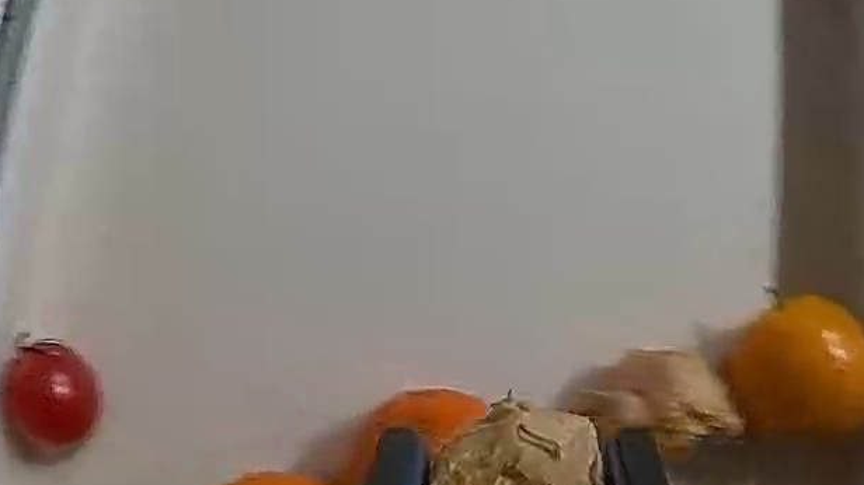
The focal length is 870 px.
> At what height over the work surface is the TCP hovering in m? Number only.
0.073
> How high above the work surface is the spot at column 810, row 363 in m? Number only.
0.031
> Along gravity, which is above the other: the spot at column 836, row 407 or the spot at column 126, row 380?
spot at column 836, row 407
